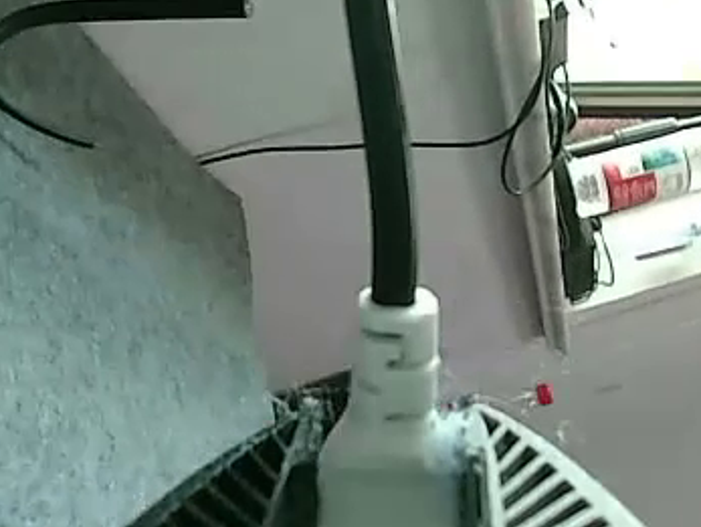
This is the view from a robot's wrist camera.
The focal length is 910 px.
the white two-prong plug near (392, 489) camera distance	12 cm
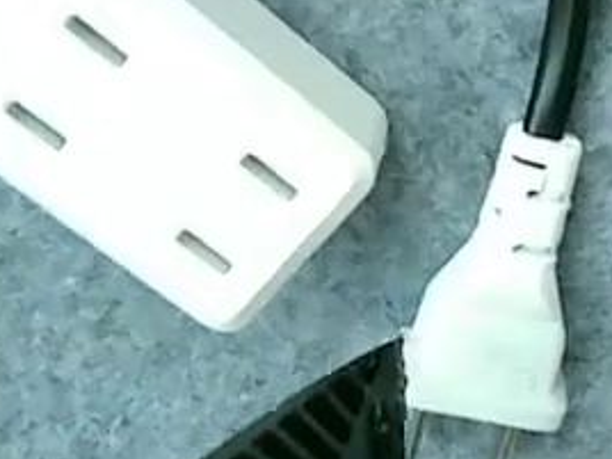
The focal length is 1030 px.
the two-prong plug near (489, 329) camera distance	13 cm
